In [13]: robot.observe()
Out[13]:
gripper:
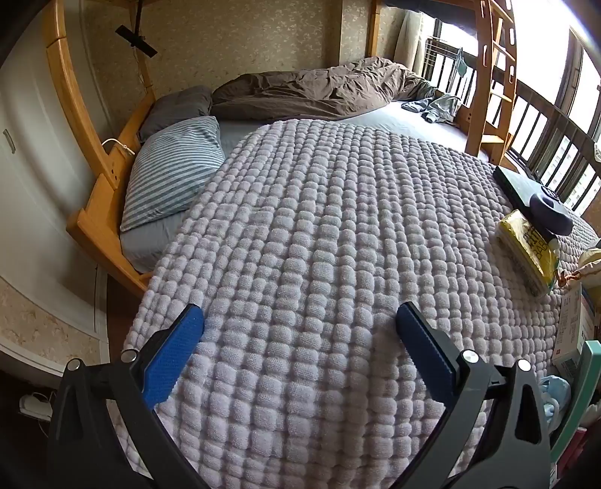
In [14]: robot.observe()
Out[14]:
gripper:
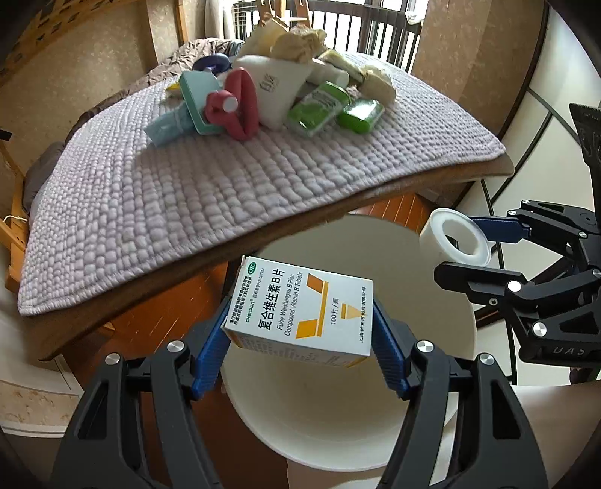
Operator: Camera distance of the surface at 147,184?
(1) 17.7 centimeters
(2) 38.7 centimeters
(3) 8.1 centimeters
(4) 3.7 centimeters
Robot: 1
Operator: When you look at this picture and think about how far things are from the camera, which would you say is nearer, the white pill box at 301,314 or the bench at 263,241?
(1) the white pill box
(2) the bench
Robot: 1
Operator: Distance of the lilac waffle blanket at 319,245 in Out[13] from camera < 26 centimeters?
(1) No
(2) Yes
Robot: 2
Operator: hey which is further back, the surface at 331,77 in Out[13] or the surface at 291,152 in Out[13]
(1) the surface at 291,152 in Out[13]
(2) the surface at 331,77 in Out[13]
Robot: 2
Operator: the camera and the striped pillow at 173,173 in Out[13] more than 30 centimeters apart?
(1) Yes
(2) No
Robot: 1
